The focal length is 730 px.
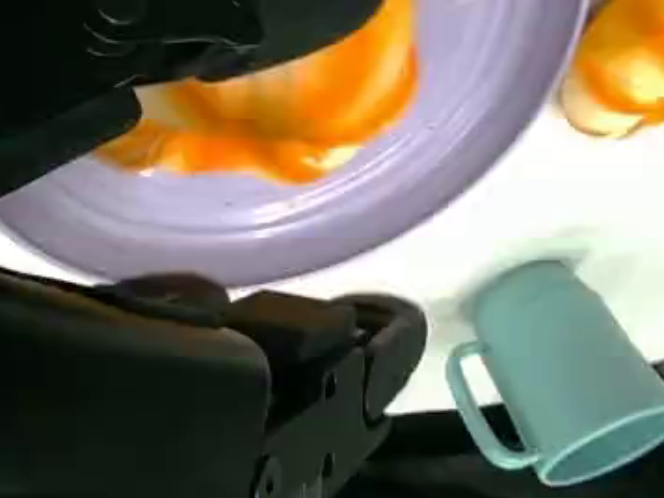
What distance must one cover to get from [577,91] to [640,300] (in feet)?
0.852

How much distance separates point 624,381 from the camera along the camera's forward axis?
1.180 feet

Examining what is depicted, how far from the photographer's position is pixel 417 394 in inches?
19.53

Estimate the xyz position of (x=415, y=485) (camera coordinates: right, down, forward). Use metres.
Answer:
(0.096, 0.275, 0.881)

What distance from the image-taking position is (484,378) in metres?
0.510

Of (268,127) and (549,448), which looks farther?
(549,448)

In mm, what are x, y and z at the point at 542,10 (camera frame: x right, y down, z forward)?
(67, -77, 232)

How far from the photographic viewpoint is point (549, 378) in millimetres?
370

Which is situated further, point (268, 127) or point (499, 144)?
point (499, 144)

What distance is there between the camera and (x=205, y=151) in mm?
207

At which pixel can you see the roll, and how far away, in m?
[304,97], 0.192 m

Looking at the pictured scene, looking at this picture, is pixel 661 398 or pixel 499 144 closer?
pixel 499 144

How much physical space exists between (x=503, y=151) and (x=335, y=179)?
63mm

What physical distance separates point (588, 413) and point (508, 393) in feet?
0.152

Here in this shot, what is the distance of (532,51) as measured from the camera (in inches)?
9.60

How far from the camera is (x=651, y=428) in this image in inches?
15.09

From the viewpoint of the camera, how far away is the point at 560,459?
0.390 m

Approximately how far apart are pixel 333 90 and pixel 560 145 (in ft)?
0.549
